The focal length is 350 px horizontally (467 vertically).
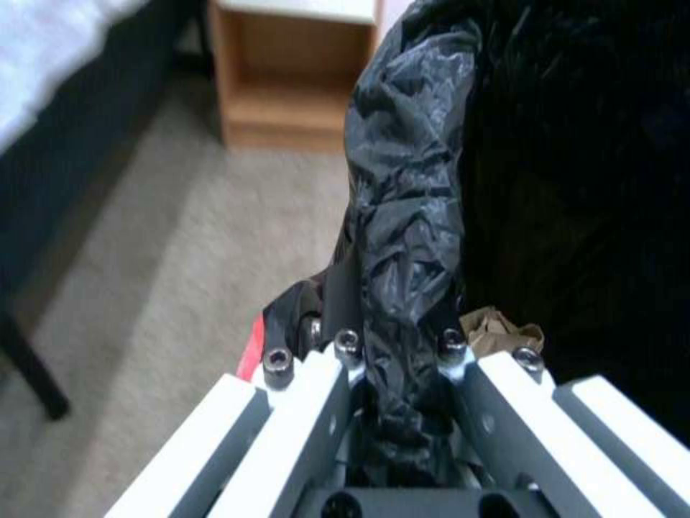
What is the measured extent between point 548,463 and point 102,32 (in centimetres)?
56.6

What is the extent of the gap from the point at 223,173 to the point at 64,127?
433 millimetres

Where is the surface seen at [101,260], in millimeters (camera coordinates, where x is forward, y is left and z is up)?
(671, 468, -3)

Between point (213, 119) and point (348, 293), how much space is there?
3.345 ft

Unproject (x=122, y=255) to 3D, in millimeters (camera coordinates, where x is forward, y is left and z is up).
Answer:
(684, 436, 4)

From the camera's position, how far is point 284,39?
1055 mm

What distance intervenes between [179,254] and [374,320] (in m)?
0.694

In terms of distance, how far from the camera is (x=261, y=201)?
0.819 m

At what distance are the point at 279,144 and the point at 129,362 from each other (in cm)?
55.9

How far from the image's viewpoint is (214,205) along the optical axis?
31.26 inches

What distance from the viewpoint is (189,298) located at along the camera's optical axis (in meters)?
0.639

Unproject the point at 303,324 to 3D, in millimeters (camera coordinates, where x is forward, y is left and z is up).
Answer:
(115, 14, -16)

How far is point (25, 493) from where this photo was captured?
0.441 meters

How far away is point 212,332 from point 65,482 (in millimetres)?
236

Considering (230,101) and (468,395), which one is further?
(230,101)

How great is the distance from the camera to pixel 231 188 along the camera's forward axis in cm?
83.8

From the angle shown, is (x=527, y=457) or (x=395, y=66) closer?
(x=527, y=457)

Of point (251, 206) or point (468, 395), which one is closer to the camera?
point (468, 395)

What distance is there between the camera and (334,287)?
0.112 metres

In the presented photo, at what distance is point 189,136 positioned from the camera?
0.944 meters

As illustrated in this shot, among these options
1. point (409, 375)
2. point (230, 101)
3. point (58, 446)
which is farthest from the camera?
point (230, 101)

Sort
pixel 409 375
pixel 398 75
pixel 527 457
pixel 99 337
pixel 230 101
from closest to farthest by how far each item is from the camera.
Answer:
1. pixel 527 457
2. pixel 409 375
3. pixel 398 75
4. pixel 99 337
5. pixel 230 101

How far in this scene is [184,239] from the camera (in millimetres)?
725
